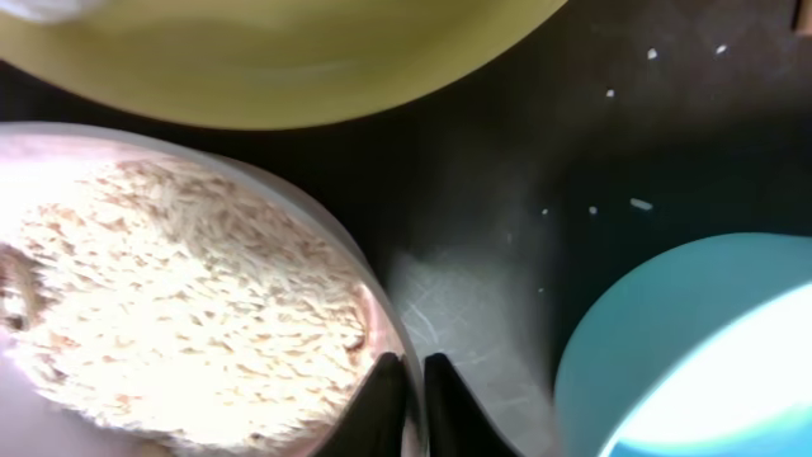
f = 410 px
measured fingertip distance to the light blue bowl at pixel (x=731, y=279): 77 mm
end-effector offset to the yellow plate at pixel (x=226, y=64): left by 41 mm; up by 65 mm; forward by 31 mm
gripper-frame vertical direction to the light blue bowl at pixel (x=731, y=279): up
